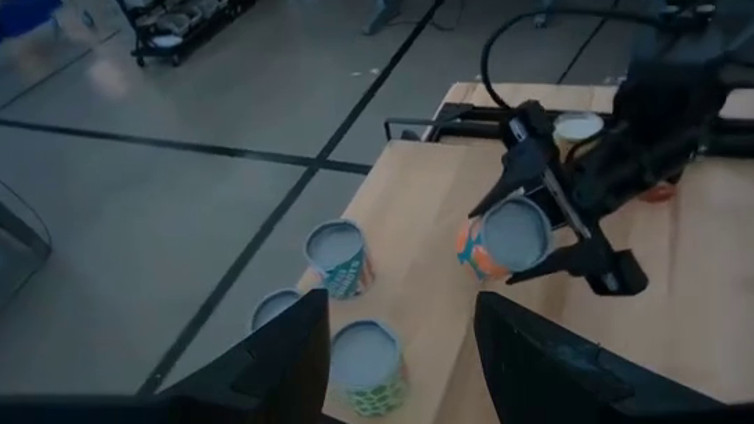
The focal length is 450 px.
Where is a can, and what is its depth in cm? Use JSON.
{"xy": [335, 248], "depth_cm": 46.4}
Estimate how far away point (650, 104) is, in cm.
35.5
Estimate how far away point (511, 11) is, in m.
3.153
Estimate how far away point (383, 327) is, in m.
0.378
